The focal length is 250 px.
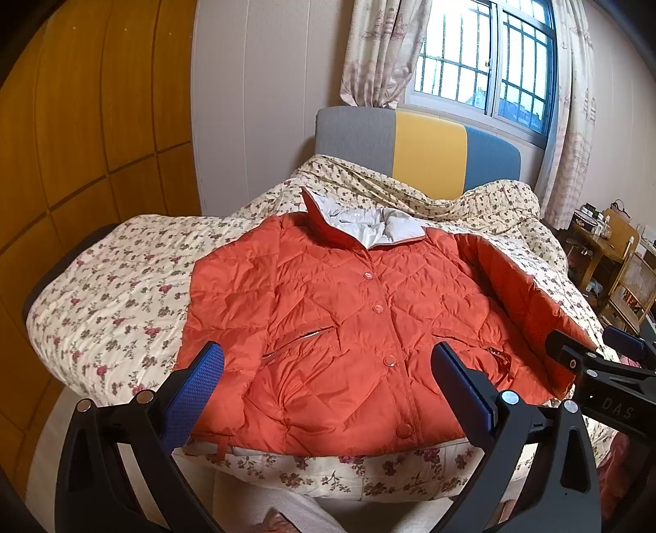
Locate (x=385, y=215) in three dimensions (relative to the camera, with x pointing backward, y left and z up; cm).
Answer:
(-68.4, -16.3, 16.5)

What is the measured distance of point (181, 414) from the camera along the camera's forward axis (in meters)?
0.069

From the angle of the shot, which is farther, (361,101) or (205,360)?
(361,101)

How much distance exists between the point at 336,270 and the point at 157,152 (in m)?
1.419

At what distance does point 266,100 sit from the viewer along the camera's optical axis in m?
1.270

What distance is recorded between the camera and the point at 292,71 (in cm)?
114.0

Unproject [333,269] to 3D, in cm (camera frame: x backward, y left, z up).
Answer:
(-46.4, -1.2, 1.1)

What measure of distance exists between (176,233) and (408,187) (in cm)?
94.8

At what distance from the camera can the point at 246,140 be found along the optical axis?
1.443 meters

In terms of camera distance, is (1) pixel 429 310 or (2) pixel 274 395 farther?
(1) pixel 429 310

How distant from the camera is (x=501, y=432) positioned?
0.050 m

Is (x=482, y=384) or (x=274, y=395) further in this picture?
(x=274, y=395)

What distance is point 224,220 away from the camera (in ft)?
2.212

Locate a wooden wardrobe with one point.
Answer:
(82, 123)

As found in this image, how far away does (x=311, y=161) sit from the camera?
1.138 metres

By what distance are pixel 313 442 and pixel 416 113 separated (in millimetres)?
1411

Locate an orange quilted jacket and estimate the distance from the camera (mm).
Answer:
(328, 319), 362 mm

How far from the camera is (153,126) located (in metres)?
1.025

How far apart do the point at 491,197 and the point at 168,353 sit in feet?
4.643
